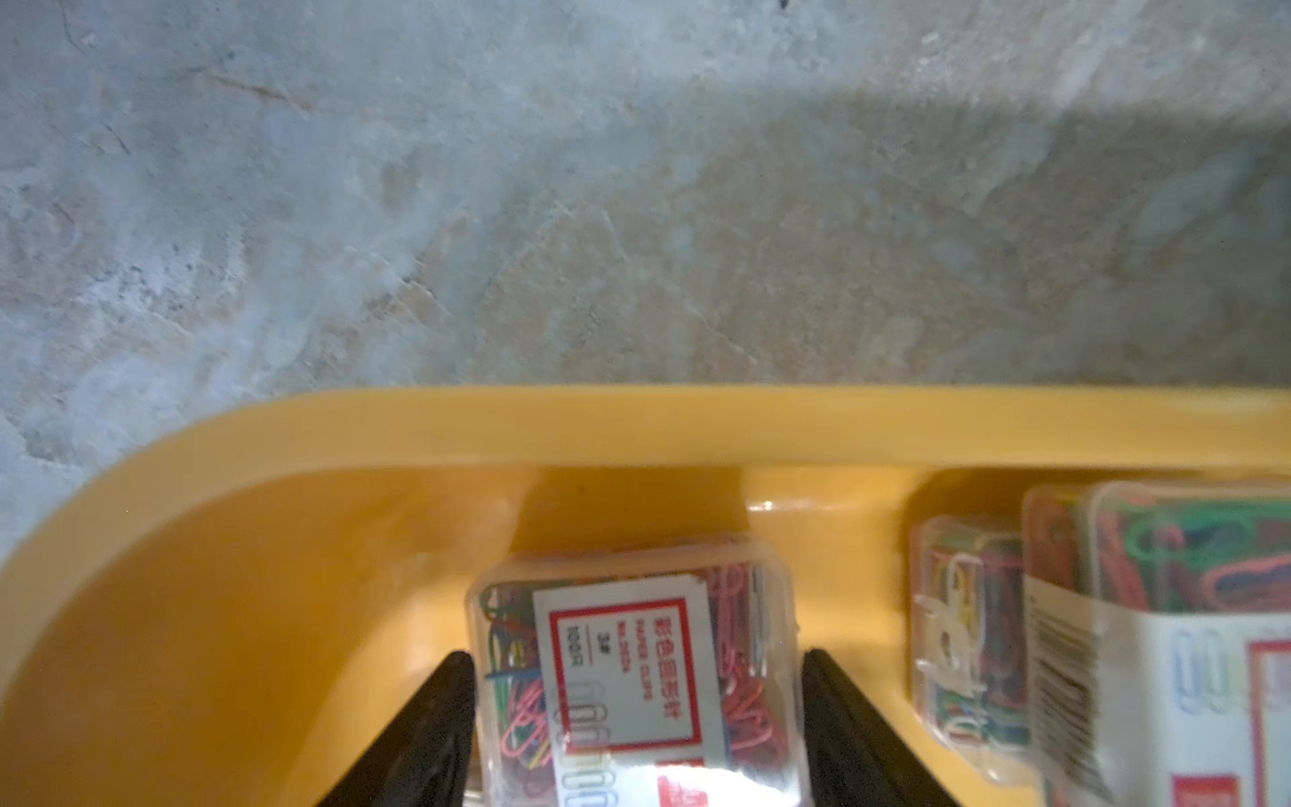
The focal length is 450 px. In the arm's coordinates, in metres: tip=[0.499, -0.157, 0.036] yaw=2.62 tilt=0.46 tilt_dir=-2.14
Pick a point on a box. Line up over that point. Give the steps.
Box: pixel (633, 692)
Going straight down, the gripper lands at: (637, 668)
Offset right in the picture ≈ -0.001 m
Offset up in the picture ≈ -0.002 m
Picture right, in the arm's axes = (cos(yaw), sin(yaw)) = (cos(2.62), sin(2.62)) = (-0.867, 0.498)
Picture up, in the arm's axes = (-sin(yaw), cos(yaw)) = (-0.498, -0.867)
Move = offset right × picture right + offset up × picture up = -0.001 × (-0.867, 0.498) + (-0.002) × (-0.498, -0.867) = (0.002, 0.001) m
Target = tip + move = (0.499, -0.157) + (0.002, 0.001) = (0.501, -0.156) m
Distance to move = √(0.002² + 0.001²) = 0.002 m
Lined up to begin with (within 0.02 m)? 0.002 < 0.02, so yes
